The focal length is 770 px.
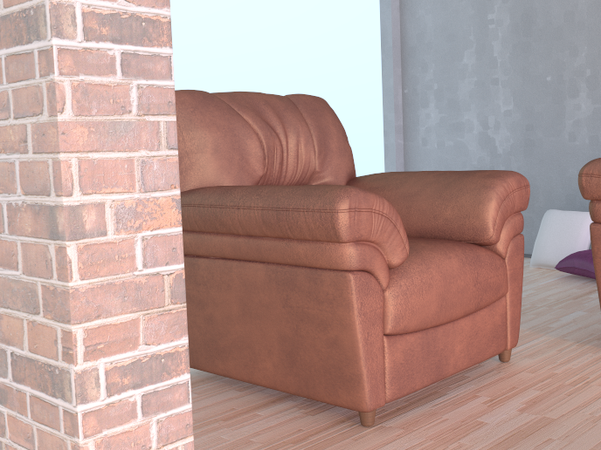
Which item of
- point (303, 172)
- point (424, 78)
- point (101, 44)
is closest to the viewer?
point (101, 44)

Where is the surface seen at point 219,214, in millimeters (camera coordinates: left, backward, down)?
(219, -2134, -30)

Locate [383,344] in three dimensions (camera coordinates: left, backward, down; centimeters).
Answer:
(-22, -199, 31)

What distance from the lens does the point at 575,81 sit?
4315 mm

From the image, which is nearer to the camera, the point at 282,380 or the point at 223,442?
the point at 223,442

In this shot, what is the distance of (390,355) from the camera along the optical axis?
200cm

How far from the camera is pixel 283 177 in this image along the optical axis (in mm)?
2631

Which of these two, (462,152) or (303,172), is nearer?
(303,172)

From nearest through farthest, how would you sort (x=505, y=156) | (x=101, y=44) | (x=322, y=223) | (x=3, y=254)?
(x=101, y=44) → (x=3, y=254) → (x=322, y=223) → (x=505, y=156)

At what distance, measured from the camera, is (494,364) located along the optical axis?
2482 millimetres

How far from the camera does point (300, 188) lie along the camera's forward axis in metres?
1.97

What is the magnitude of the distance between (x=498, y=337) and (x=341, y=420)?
63 cm

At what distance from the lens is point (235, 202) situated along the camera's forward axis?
2.09m

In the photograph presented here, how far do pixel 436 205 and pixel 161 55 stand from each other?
4.66 ft

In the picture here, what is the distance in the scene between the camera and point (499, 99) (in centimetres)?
468

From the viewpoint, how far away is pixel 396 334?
2.02 m

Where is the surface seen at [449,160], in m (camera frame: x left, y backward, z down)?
(-0.97, -4.98, -0.42)

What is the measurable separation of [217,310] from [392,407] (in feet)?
1.89

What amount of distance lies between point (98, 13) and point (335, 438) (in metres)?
1.21

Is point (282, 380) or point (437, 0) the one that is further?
point (437, 0)

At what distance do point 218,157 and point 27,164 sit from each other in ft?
4.04

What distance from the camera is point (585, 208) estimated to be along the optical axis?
14.3ft

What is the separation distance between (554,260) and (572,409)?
2.22m
